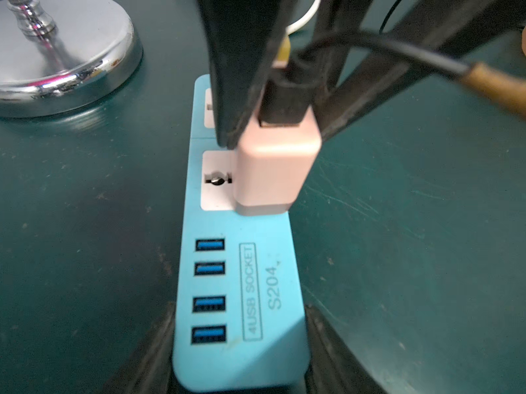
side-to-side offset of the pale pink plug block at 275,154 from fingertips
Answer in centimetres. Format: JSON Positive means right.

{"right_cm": 1.0}

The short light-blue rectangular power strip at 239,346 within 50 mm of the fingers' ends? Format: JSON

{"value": true}

